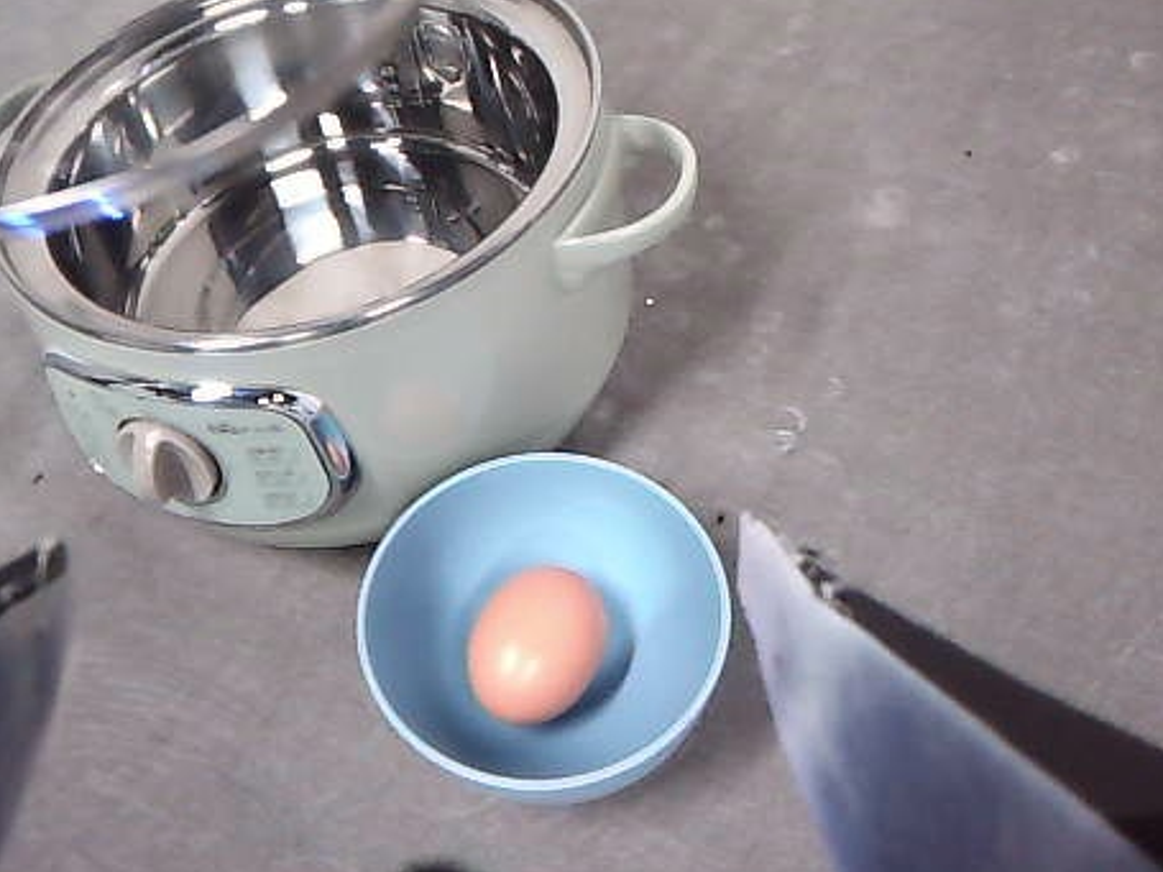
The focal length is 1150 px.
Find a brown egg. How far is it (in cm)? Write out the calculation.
Pixel: (540, 640)
Opposite edges: (494, 717), (578, 576)
Size in pixels = √((578 − 494)² + (717 − 576)²) = 164 px
Real size ≈ 5.5 cm
Depth = focal length × real size ÷ size in pixels = 1150 × 5.5 ÷ 164 = 38.6 cm
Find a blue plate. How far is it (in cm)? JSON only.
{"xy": [425, 635], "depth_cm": 40.3}
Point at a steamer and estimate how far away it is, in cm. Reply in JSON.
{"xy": [463, 356], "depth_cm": 38.2}
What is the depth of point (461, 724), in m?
0.390
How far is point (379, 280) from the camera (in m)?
0.531
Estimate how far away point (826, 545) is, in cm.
42.6
